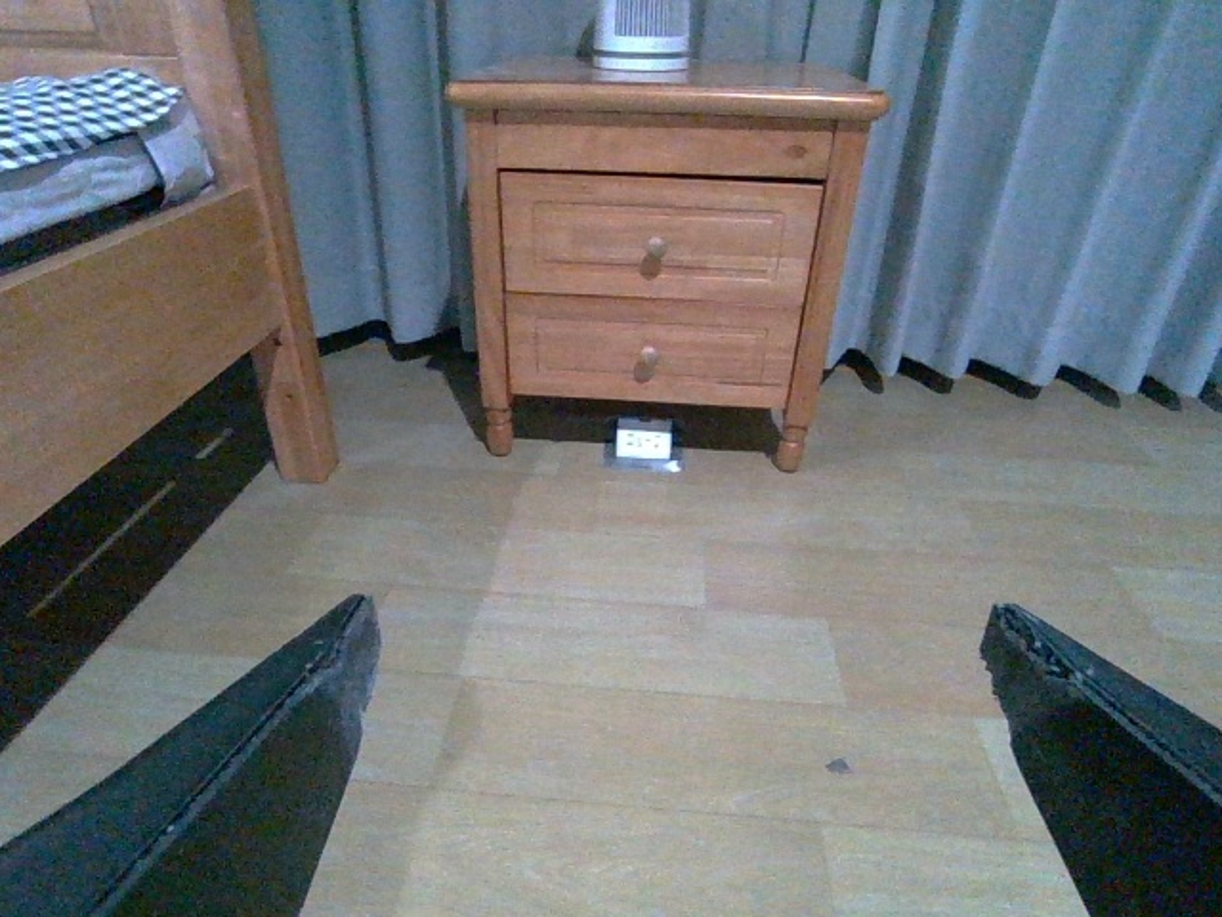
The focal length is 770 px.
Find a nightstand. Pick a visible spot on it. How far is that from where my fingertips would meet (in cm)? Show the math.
Where the fingertips would meet: pixel (677, 630), depth ≈ 10.2 cm
Nightstand: pixel (663, 214), depth ≈ 88.3 cm
Ahead = object depth - fingertip depth = 88.3 - 10.2 = 78.1 cm
Right of the fingertips ≈ 5.3 cm
Down from the fingertips ≈ -31.7 cm
Straight-line distance = √(ahead² + right² + down²) = √(78.1² + 5.3² + (-31.7)²) = 84.5 cm
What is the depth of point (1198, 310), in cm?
116.1
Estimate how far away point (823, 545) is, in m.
0.962
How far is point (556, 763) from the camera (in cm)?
67.9
